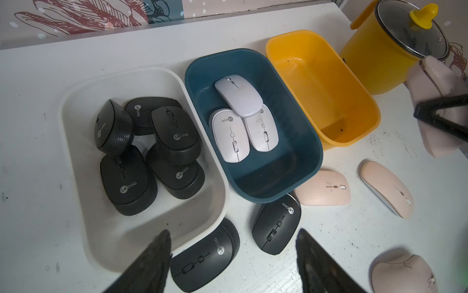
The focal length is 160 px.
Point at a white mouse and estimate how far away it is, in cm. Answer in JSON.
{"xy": [226, 124], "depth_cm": 28.2}
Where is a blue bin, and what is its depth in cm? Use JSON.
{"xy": [272, 172], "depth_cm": 30.0}
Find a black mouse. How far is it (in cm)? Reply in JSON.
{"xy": [129, 180], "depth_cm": 22.3}
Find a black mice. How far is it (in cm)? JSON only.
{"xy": [277, 222], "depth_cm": 24.7}
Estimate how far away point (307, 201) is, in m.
0.280
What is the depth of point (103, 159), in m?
0.241
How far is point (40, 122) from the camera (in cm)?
26.0
